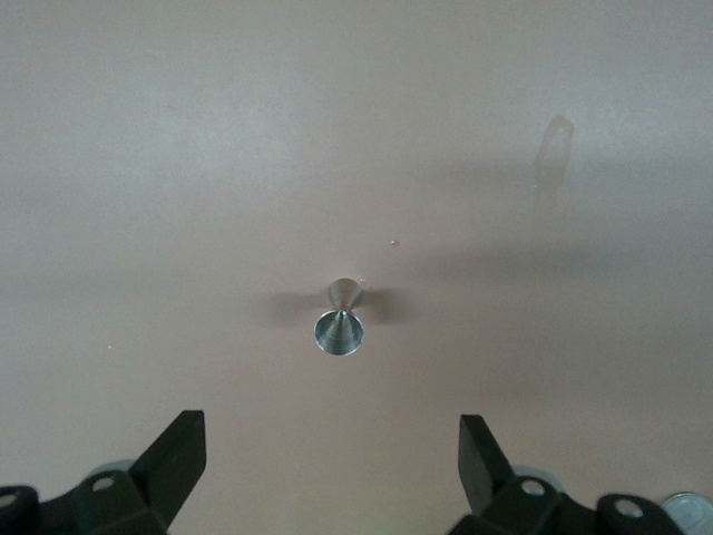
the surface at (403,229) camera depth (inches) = 20
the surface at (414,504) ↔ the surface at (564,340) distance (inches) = 12
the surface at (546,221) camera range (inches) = 20
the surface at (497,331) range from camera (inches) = 21
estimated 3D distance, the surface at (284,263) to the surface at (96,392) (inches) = 13
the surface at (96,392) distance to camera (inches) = 23
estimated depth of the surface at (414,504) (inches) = 24
